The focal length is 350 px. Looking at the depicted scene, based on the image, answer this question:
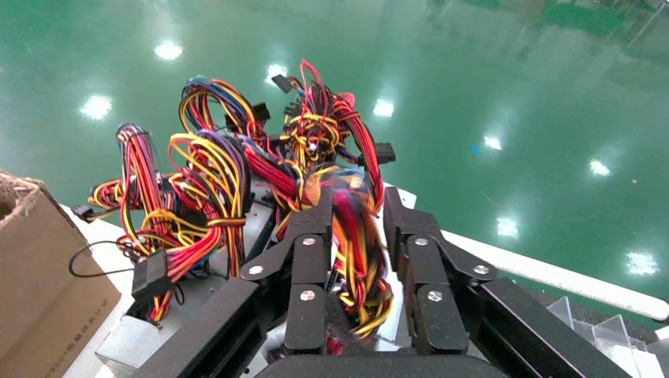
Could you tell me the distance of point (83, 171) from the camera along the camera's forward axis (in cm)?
146.1

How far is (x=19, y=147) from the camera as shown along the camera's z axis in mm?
1497

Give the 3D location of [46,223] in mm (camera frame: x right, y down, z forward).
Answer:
(-324, 34, 379)

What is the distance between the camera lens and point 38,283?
15.24 inches

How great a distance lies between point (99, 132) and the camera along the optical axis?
5.303 ft

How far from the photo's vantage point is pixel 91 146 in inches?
61.16

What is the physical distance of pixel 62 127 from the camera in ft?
5.29

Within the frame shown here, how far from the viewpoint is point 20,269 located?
362 mm

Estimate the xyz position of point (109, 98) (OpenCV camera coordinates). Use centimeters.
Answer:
(-118.6, -49.2, 177.8)

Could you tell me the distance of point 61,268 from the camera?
413mm

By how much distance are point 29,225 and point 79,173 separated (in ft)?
4.39

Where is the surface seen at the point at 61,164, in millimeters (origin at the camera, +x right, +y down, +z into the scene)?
(-1183, -121, 1466)

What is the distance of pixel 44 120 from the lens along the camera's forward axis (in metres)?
1.63
